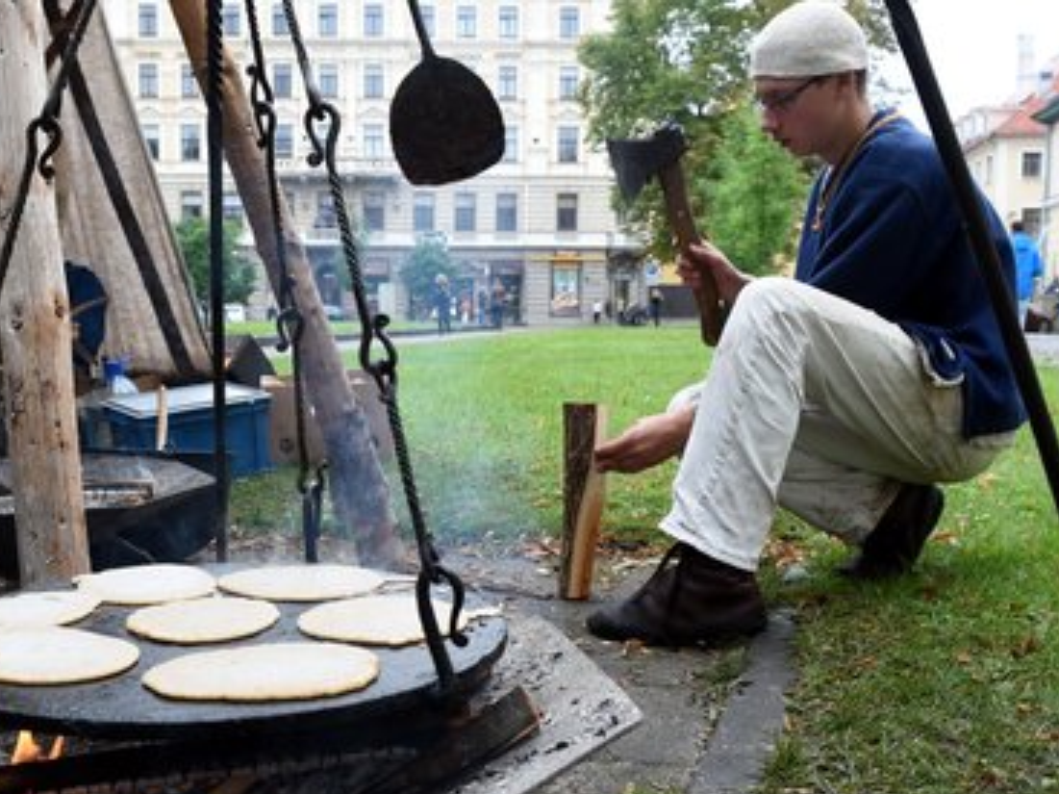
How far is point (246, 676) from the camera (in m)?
1.399
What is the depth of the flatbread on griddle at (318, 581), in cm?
193.1
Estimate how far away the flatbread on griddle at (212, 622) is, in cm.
169.6
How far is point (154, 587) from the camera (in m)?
1.942
